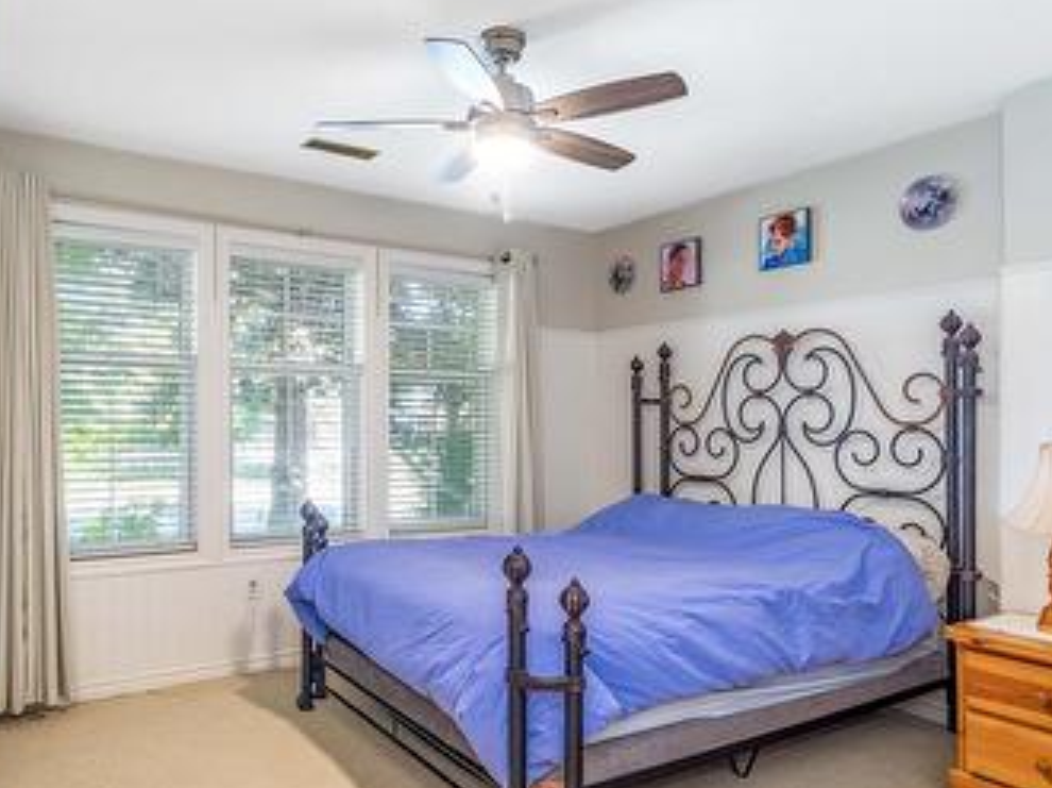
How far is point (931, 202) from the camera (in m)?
3.399
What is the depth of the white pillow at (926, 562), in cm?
313.5
